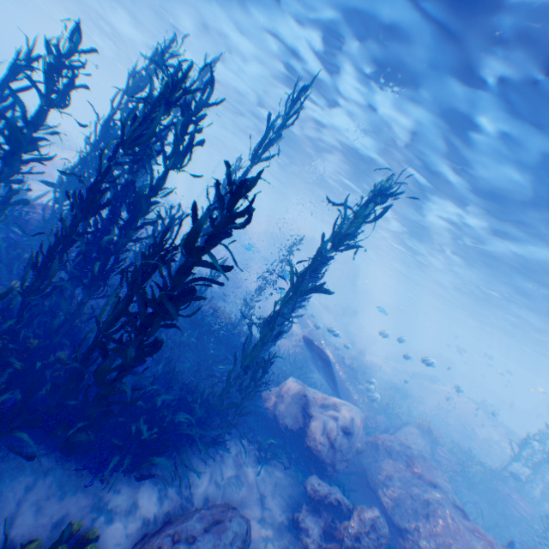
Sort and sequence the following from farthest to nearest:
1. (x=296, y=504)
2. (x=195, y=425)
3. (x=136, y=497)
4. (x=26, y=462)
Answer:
(x=296, y=504), (x=195, y=425), (x=136, y=497), (x=26, y=462)

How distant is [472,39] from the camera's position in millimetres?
7617

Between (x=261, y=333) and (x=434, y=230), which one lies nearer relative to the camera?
(x=261, y=333)

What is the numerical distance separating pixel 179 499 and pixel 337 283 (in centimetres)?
3483

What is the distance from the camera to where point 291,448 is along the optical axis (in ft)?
30.3

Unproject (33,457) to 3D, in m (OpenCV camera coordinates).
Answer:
(-3.46, 2.63, 3.95)

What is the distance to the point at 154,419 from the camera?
576cm

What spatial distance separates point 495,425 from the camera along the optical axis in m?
26.7

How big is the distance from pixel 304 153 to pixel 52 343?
22.6 metres

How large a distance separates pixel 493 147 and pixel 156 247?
1266 centimetres

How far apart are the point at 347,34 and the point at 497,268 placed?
18.6 metres

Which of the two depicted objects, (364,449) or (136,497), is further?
(364,449)

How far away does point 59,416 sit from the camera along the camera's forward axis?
4.82 m

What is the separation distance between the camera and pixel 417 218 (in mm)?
20766

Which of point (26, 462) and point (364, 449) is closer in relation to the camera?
point (26, 462)

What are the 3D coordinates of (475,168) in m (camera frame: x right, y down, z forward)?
(8.85, -4.66, 12.07)

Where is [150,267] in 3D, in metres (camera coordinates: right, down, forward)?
(-1.98, -0.12, 4.38)

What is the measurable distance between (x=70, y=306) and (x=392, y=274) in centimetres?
5047

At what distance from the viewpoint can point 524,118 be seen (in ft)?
28.5

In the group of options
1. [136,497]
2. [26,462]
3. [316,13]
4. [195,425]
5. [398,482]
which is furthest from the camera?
[316,13]

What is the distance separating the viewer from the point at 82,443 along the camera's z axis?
4590mm

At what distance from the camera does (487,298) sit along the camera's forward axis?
27484 millimetres

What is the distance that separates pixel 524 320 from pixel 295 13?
31.8 meters
